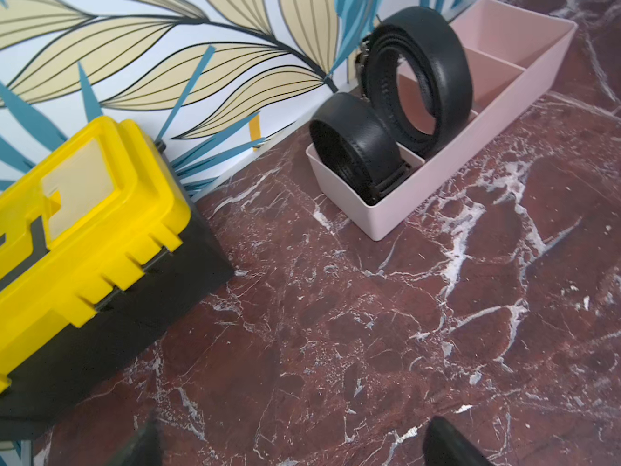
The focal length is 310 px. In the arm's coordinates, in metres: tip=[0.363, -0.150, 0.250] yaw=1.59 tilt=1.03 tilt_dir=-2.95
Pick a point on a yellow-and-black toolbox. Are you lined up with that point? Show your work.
Yellow-and-black toolbox: pixel (7, 284)
Where the gripper would land if lowered straight down: (366, 442)
Offset right in the image ≈ -0.276 m
Offset up in the image ≈ 0.112 m
Image right, in the arm's axes = (cos(yaw), sin(yaw)) = (cos(1.59), sin(1.59)) = (-0.019, 1.000)
Image up, in the arm's axes = (-sin(yaw), cos(yaw)) = (-1.000, -0.019)
Move = offset right × image right + offset up × image up = -0.276 × (-0.019, 1.000) + 0.112 × (-1.000, -0.019) = (-0.107, -0.278) m
Goal = tip + move = (0.363, -0.150) + (-0.107, -0.278) = (0.256, -0.428) m
Distance to move = √((-0.107)² + (-0.278)²) = 0.298 m
Lined up (within 0.02 m)? 0.298 ≥ 0.02, so no
